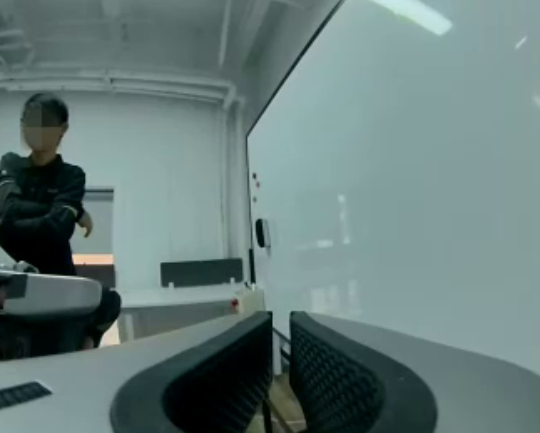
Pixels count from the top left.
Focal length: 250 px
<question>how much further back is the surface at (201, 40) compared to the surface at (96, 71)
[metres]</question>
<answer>0.62</answer>
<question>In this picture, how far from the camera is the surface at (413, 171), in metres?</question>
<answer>0.35</answer>
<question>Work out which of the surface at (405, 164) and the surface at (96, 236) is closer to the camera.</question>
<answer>surface at (405, 164)</answer>
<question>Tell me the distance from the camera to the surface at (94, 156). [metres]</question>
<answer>2.35</answer>
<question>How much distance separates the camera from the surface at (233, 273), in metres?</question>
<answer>2.53</answer>
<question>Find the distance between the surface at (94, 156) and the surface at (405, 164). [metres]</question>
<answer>2.94</answer>
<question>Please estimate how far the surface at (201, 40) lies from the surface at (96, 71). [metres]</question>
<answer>1.34</answer>
